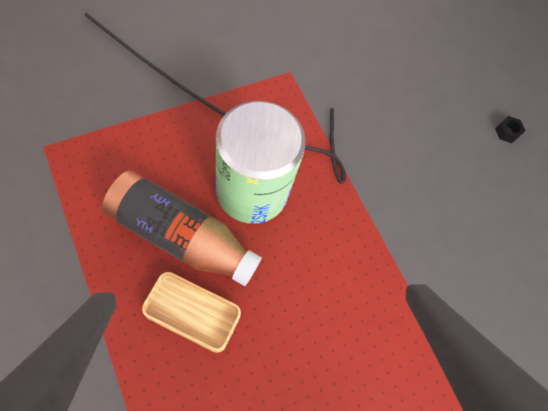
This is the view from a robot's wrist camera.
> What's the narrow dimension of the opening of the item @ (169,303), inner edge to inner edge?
About 4.0 cm
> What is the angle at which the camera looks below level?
About 66 degrees
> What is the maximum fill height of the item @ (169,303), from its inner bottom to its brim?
About 1.4 cm
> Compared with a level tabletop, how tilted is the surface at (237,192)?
About 90 degrees
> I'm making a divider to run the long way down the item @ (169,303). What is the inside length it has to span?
About 7.7 cm
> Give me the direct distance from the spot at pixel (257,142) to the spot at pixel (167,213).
About 10.4 cm
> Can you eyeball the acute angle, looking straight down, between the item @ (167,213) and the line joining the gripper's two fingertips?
About 31 degrees
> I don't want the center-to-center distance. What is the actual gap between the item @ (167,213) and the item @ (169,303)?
About 1.2 cm
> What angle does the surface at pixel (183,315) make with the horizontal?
About 0 degrees
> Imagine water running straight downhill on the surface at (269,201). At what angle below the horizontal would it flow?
About 90 degrees
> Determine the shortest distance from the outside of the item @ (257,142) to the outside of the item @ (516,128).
About 26.1 cm
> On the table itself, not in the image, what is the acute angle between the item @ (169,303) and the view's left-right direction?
About 25 degrees
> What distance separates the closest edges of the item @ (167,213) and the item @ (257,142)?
About 1.8 cm
